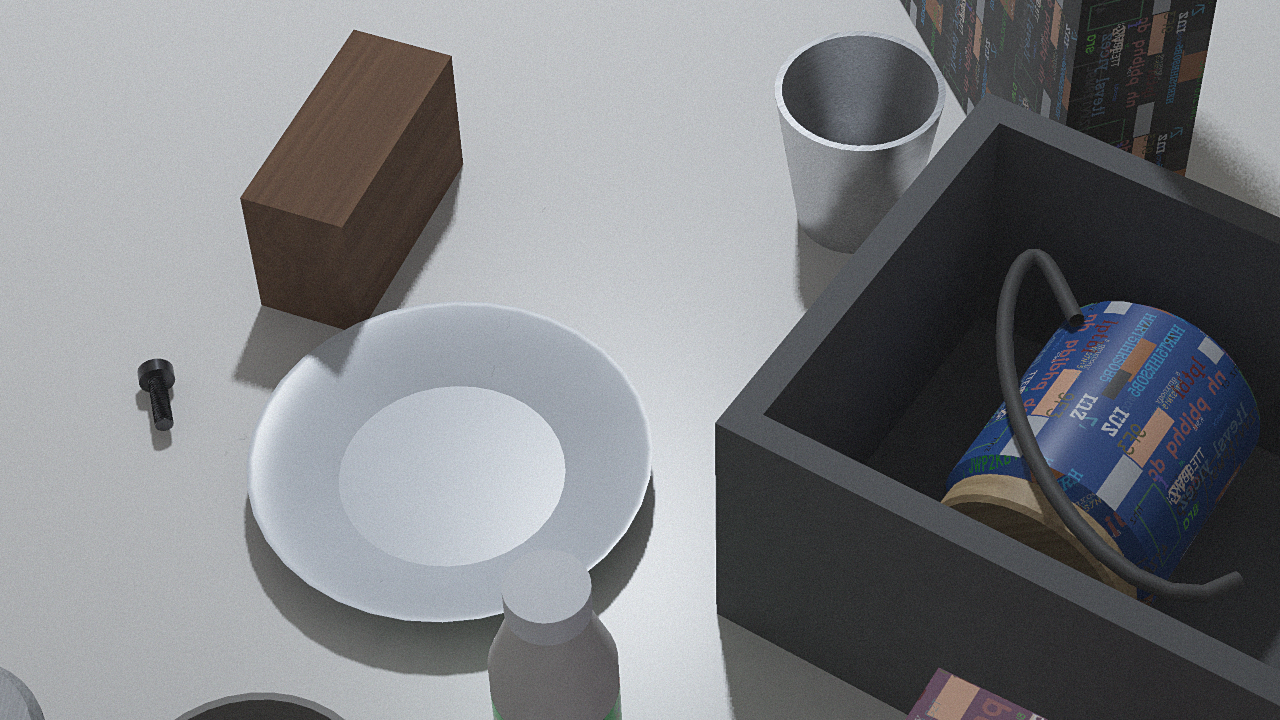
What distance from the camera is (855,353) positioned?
1051 millimetres

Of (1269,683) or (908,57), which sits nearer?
(1269,683)

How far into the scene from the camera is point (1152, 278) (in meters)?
1.091

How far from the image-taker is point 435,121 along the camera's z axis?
1193mm

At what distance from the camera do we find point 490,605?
106.6 cm

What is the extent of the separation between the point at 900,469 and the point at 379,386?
22.0 centimetres

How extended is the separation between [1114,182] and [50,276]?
1.525 ft

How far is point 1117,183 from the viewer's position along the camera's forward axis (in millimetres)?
1066

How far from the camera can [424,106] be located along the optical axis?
3.859ft

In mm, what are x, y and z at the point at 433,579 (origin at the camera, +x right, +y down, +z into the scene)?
(-81, 87, 1084)

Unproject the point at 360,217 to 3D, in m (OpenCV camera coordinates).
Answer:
(-0.116, -0.059, 1.142)

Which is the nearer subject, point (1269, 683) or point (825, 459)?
point (1269, 683)

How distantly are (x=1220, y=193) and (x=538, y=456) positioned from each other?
0.963 feet

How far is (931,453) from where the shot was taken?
1.125 meters

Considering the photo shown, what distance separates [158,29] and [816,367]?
1.443ft

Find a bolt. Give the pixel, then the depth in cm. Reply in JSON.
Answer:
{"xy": [158, 386], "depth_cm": 114.8}

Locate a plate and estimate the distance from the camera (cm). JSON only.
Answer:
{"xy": [446, 457], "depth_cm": 112.9}

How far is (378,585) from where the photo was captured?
1.078 m
